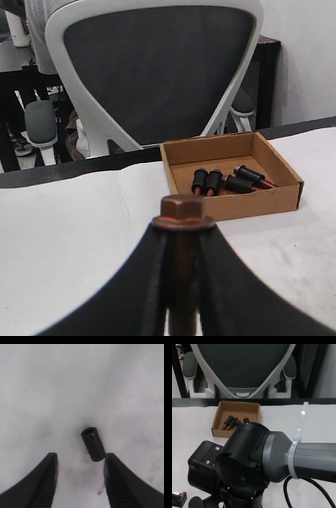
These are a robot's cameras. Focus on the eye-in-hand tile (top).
Query: How far away from the viewer does the copper bolt @ (183, 210) sit? (in centimetres)
Result: I'd estimate 11.2 centimeters.
Query: Need depth of the spot at (83, 248) from the camera. (in centimetres)
Result: 38.9 centimeters.
Query: Seen from the camera, which is farther off, the spot at (8, 312) or the spot at (135, 204)?
Result: That would be the spot at (135, 204).
Query: the camera and the spot at (112, 120) more than 40 centimeters apart?
Result: Yes.
Query: The spot at (302, 70) vs the spot at (170, 286): is the first one farther from the camera?
Result: Yes.
Query: What's the distance from my viewpoint to the spot at (204, 194)? (in centimetres)
Result: It's 45.4 centimeters away.
Query: Distance, the copper bolt @ (183, 210) to the spot at (135, 204)? (in centimetres)
Result: I get 34.6 centimeters.
